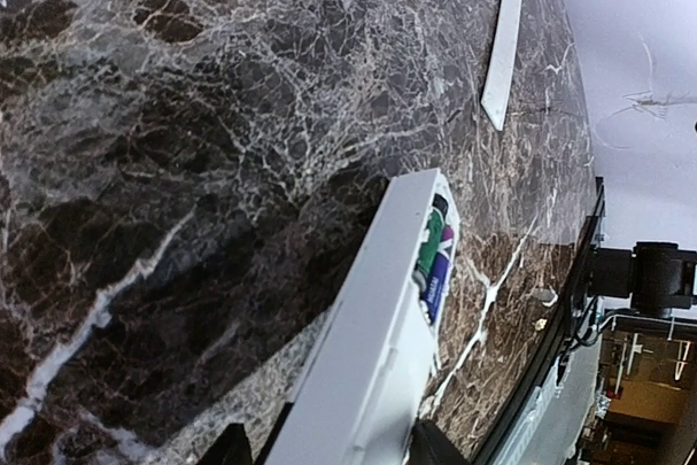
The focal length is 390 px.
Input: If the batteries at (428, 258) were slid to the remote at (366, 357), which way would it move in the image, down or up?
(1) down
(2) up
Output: (1) down
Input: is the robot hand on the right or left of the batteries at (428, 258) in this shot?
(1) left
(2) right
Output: (1) left
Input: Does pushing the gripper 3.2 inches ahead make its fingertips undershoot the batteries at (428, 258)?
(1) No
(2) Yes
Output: (1) No
